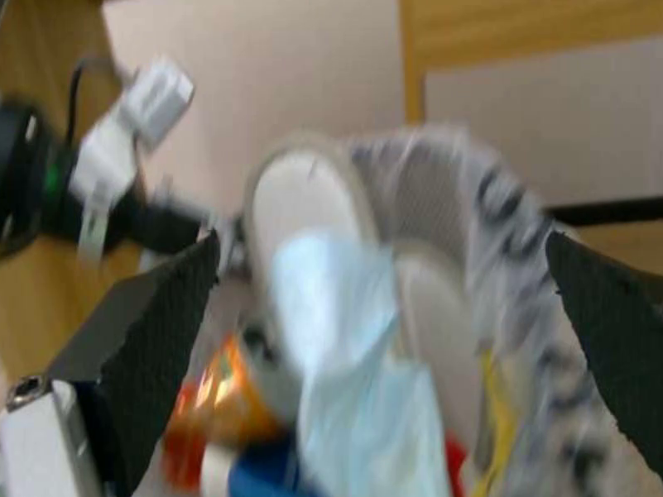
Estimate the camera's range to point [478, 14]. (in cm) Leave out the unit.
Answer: 43.8
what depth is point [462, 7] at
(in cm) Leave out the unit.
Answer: 43.9
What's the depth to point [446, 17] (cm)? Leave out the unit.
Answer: 44.5
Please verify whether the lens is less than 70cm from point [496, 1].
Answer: Yes.
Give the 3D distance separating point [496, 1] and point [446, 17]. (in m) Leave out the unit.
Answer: 0.054
